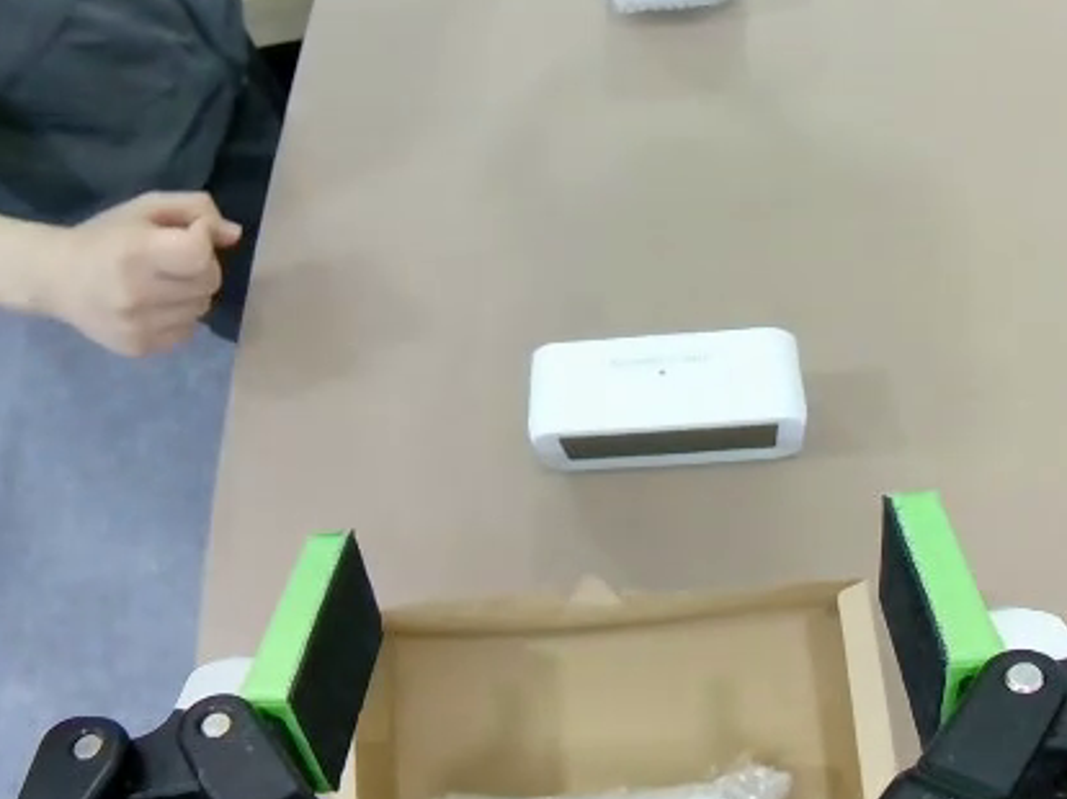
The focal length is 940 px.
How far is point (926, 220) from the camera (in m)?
0.55
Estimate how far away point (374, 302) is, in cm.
56.6
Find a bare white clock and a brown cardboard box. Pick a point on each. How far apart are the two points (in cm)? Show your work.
Bare white clock: pixel (663, 400), depth ≈ 44.2 cm
Brown cardboard box: pixel (439, 704), depth ≈ 45.6 cm
Difference in the image plane ≈ 20.4 cm
Depth difference = 45.6 - 44.2 = 1.4 cm
Straight-line distance = sqrt(difference in the image plane^2 + depth difference^2) = sqrt(20.4^2 + 1.4^2) = 20.4 cm
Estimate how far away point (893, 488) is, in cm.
48.0
